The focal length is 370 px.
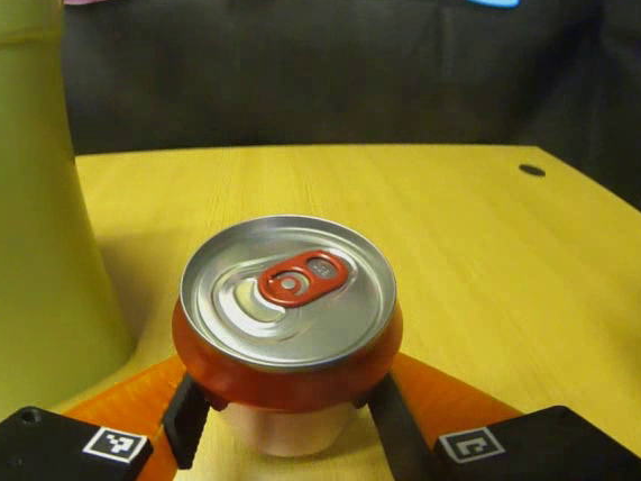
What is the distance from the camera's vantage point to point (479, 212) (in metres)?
0.44

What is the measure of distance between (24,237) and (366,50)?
0.60 m

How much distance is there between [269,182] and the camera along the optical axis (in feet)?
1.60

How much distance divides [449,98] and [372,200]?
1.107 ft

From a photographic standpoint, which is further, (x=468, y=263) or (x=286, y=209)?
(x=286, y=209)

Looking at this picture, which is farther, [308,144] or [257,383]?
[308,144]

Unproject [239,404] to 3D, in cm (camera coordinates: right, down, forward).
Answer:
(-2.2, 5.6, 9.3)

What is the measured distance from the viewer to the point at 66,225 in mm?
156

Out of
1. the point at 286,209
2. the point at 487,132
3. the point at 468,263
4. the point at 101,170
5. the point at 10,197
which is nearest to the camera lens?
the point at 10,197

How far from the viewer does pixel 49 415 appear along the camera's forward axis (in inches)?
2.58

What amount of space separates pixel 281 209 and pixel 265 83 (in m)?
0.31

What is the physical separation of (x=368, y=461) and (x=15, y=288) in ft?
0.76

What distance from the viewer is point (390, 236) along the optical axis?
15.30 inches

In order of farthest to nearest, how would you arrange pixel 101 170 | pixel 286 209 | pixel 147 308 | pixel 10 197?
pixel 101 170, pixel 286 209, pixel 147 308, pixel 10 197

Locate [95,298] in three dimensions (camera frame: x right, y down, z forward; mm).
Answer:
(-139, 46, 190)

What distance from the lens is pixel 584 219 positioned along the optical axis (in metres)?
0.42

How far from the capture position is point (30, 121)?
0.370 feet

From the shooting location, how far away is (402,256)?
0.36 meters

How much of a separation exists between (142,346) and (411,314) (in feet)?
0.72

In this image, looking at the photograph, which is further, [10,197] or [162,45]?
[162,45]

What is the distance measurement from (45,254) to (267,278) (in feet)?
0.46

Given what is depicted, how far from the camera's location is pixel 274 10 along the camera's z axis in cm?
47.8

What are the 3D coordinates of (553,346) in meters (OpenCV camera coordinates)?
(0.204, 0.112, 0.249)
